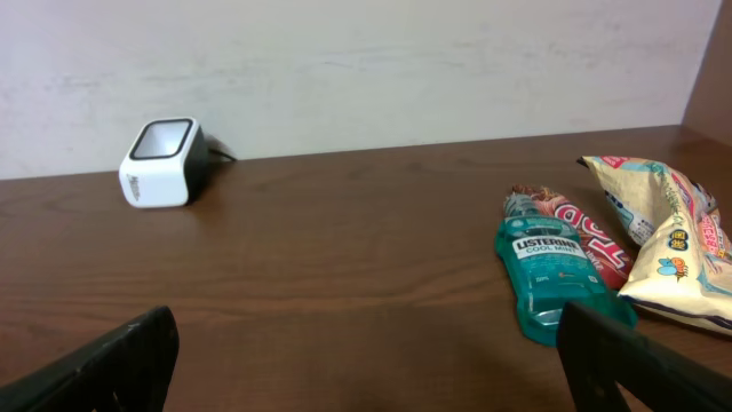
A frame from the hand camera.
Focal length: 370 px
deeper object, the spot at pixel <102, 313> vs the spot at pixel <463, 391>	the spot at pixel <102, 313>
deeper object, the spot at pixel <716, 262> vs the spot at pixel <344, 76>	the spot at pixel <344, 76>
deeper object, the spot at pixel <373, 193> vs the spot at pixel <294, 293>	the spot at pixel <373, 193>
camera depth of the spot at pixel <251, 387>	10.3 in
